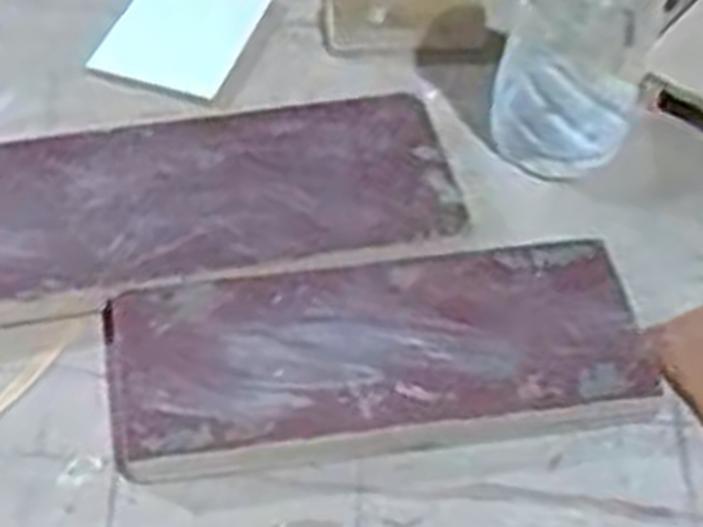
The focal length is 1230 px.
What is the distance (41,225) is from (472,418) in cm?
20.7

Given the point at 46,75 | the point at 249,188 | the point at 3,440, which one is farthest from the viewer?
the point at 46,75

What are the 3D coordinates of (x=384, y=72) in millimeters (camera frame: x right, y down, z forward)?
(17, -100, 651)

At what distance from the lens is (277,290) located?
52.4 cm

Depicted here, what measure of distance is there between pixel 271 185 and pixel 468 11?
0.561ft

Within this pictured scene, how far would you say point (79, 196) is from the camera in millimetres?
553

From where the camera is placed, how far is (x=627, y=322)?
535 mm

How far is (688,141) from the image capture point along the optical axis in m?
0.626

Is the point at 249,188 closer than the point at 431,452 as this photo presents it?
No

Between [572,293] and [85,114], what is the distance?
0.848 feet

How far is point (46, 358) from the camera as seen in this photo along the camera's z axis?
519 mm

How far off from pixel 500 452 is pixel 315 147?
6.95 inches

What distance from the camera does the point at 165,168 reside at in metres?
0.568

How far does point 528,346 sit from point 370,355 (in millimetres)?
67

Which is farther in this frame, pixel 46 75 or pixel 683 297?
pixel 46 75

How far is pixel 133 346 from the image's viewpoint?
507 millimetres

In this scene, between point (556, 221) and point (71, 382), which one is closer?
point (71, 382)

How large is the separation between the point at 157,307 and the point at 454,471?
14.1 cm

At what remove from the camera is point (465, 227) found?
0.561 m

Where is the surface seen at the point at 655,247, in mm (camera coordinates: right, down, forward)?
(142, -7, 590)

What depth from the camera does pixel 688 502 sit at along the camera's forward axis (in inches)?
19.50

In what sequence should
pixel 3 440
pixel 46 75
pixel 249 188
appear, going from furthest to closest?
pixel 46 75 → pixel 249 188 → pixel 3 440

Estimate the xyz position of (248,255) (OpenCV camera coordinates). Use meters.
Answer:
(-0.046, -0.003, 0.540)
